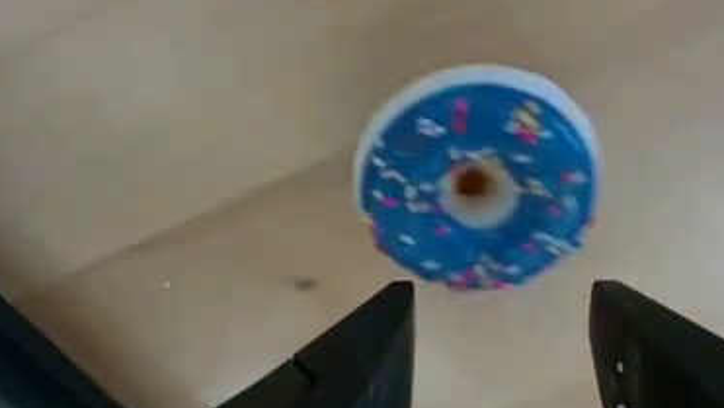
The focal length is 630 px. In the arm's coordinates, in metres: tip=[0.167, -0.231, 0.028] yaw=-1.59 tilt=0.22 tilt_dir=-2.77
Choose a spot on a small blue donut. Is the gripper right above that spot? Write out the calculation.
Small blue donut: pixel (479, 143)
Where the gripper would land: (463, 221)
Gap right in the image ≈ 0.003 m
Gap up in the image ≈ 0.018 m
Image right, in the arm's axes = (cos(yaw), sin(yaw)) = (cos(-1.59), sin(-1.59)) = (-0.019, -1.000)
Image up, in the arm's axes = (-sin(yaw), cos(yaw)) = (1.000, -0.019)
Move = gap right · image right + gap up · image up = 0.003 · (-0.019, -1.000) + 0.018 · (1.000, -0.019) = (0.018, -0.003) m
Goal = tip + move = (0.167, -0.231) + (0.018, -0.003) = (0.185, -0.234) m
Length of the move = √(0.018² + (-0.003)²) = 0.018 m
Lined up (within 0.02 m)? 0.018 < 0.02, so yes
